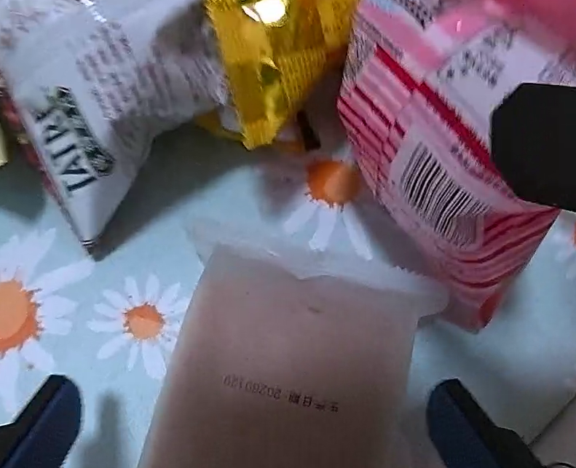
Operator: Give me the range from the camera to point (x=43, y=266). Answer in a sentence.
Robot: Point (x=43, y=266) sits about 16.0 cm away.
Operator: Compare the depth of the white-and-grey bag at (x=104, y=76) and point (x=120, y=248). Which is farther? Answer in a sentence. It may not be in the frame, in which case answer skip.
Robot: Point (x=120, y=248) is deeper.
